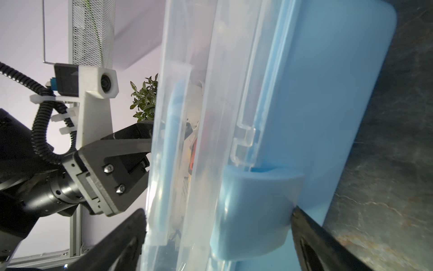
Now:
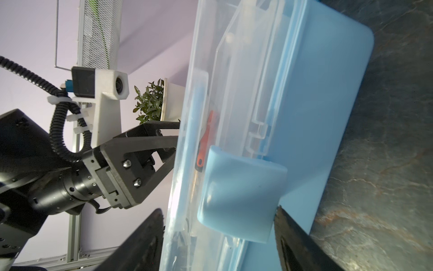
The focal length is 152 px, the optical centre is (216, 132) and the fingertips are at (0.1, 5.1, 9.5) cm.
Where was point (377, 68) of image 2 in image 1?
[409, 67]
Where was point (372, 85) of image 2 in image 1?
[402, 88]
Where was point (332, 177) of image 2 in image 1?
[345, 196]
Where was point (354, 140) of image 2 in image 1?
[374, 155]
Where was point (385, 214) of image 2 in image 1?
[413, 251]
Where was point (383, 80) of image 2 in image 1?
[417, 83]
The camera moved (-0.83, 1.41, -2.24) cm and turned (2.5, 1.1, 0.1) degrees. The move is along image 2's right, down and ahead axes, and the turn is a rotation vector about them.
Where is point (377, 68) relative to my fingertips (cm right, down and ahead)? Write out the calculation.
Same point in image 1: (409, 67)
Lens distortion: small
Without the rotation = (409, 67) rotated by (-2.5, -1.1, -0.1) degrees = (398, 76)
Parallax in x = 398 - 377 = 21 px
Pixels from centre = 398 - 216 = 182 px
Depth = (focal length × move right - pixels from centre × move ahead) / parallax = (152 × (-0.83) - 182 × (-2.24)) / 21 = (-126.16 - (-407.68)) / 21 = 281.52 / 21 = 13.4 cm
Right of the camera ≈ 14.2 cm
Down from the camera ≈ -5.2 cm
Offset = (right, down, depth) - fingertips = (14.2, -5.2, 13.4) - (0.1, 5.1, 9.5) = (14.1, -10.3, 3.9) cm
Is that point where the fingertips would close? no
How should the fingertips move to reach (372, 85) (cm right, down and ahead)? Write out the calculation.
Same point in image 1: (402, 88)
Lens distortion: small
Without the rotation = (402, 88) rotated by (-2.5, -1.1, -0.1) degrees = (393, 96)
Parallax in x = 393 - 372 = 21 px
Pixels from centre = 393 - 216 = 177 px
Depth = (focal length × move right - pixels from centre × move ahead) / parallax = (152 × (-0.83) - 177 × (-2.24)) / 21 = (-126.16 - (-396.48)) / 21 = 270.32 / 21 = 12.9 cm
Right of the camera ≈ 13.3 cm
Down from the camera ≈ -3.7 cm
Offset = (right, down, depth) - fingertips = (13.3, -3.7, 12.9) - (0.1, 5.1, 9.5) = (13.2, -8.8, 3.4) cm
Is that point where the fingertips would close? no
